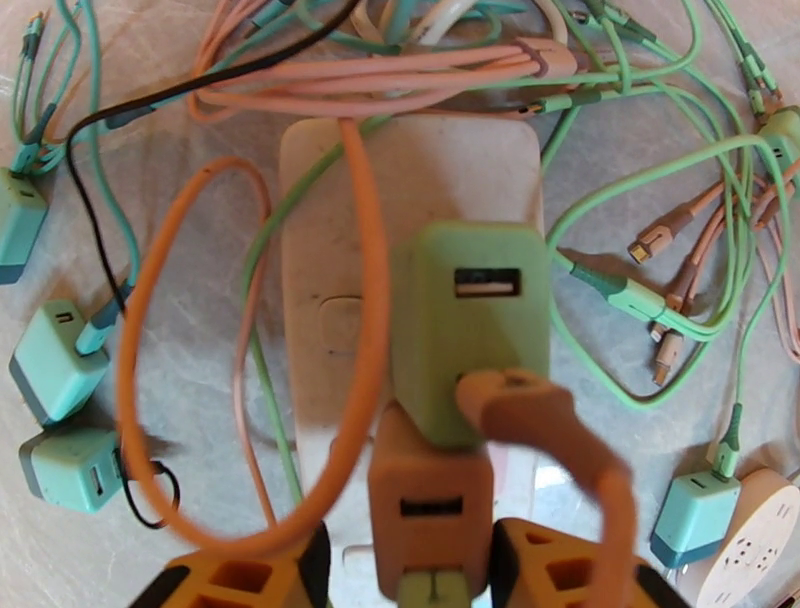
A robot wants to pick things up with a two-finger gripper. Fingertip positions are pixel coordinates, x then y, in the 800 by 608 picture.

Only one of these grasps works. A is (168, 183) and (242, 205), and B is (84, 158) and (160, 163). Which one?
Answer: A

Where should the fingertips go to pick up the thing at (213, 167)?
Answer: [[170, 185], [237, 211]]

